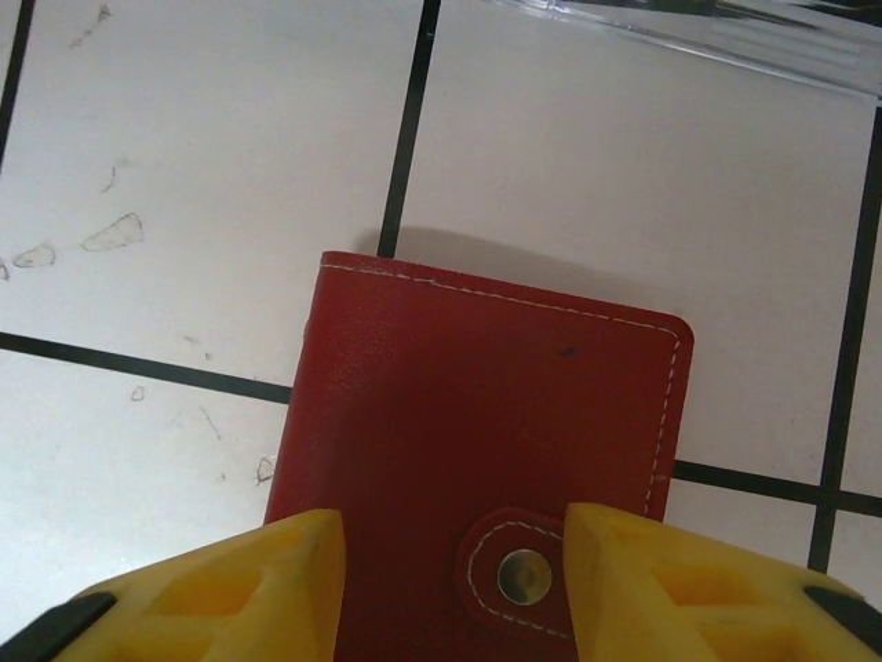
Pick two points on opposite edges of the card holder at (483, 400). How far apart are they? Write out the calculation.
True span ≈ 7.1 cm
Edge pixels: (281, 443), (660, 519)
Span in the image = sqrt((660 - 281)^2 + (519 - 443)^2) = 387 px
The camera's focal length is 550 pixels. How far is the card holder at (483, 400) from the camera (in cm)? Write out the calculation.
Distance = focal length * true span / span in the image = 550 * 7.1 / 387 = 10.1 cm
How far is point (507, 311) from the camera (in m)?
0.101
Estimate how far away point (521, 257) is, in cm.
11.9
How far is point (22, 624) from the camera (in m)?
0.125
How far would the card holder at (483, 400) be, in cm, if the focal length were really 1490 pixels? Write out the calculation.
Distance = focal length * true span / span in the image = 1490 * 7.1 / 387 = 27.3 cm
